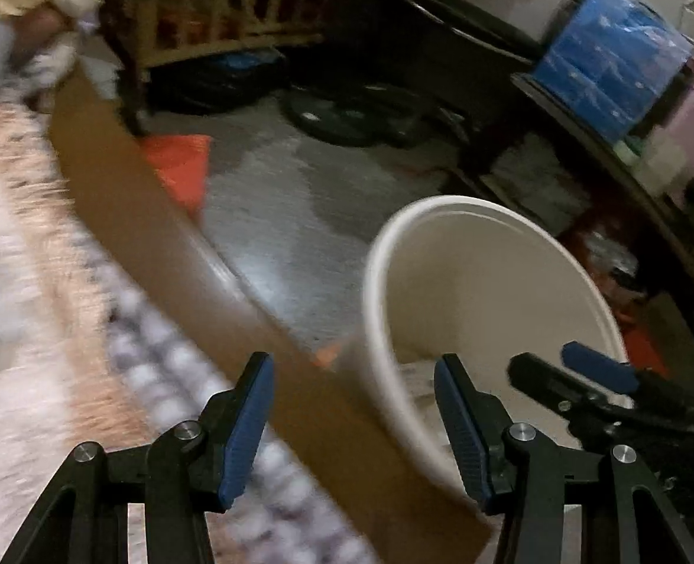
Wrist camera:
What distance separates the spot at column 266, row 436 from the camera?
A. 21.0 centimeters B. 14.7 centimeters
B

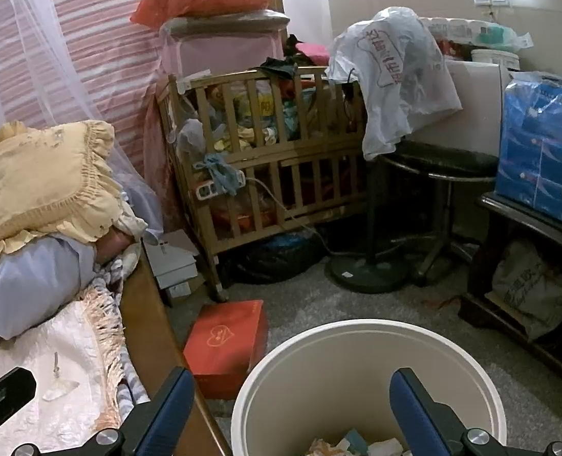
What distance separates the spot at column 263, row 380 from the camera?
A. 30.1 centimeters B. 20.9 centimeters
A

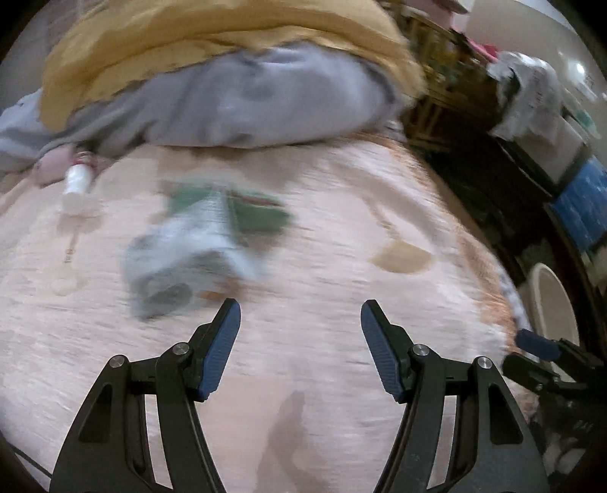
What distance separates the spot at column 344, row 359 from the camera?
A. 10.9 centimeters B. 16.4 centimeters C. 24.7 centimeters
B

